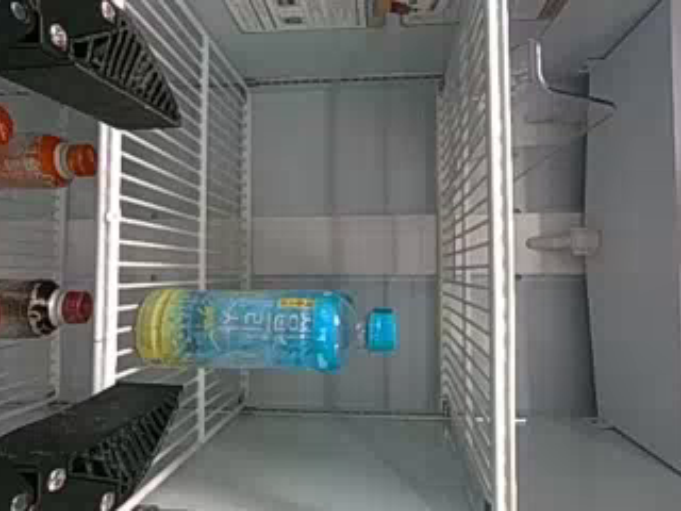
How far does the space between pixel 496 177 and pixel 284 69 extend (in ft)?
1.341

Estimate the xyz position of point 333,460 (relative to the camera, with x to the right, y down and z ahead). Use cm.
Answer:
(-0.8, 22.0, 49.4)

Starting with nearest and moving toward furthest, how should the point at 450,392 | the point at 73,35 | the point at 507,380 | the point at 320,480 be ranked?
the point at 73,35
the point at 507,380
the point at 320,480
the point at 450,392

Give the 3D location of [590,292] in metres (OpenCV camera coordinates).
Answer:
(0.330, 0.049, 0.603)

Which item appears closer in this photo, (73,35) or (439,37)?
(73,35)

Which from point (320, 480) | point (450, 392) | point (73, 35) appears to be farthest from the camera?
point (450, 392)

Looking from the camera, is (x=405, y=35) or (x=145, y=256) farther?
(x=145, y=256)

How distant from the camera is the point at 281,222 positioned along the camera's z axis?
0.666 m

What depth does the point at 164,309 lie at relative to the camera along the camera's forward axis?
14.64 inches

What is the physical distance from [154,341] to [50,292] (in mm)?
246

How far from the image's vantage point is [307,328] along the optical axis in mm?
356

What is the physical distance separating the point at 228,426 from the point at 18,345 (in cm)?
32.8

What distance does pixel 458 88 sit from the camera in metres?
0.492

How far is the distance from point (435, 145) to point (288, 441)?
44.3 cm

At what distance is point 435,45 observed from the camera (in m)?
0.550

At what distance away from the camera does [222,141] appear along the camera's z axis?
0.627 m

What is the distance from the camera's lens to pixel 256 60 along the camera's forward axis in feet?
1.948

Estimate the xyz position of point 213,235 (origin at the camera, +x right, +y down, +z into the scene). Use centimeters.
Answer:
(-16.5, -2.6, 60.5)

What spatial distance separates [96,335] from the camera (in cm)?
33.8

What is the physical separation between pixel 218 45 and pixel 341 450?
0.495m

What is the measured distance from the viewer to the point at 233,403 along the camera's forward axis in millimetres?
691

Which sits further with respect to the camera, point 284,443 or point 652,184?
point 284,443

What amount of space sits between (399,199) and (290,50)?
247 millimetres
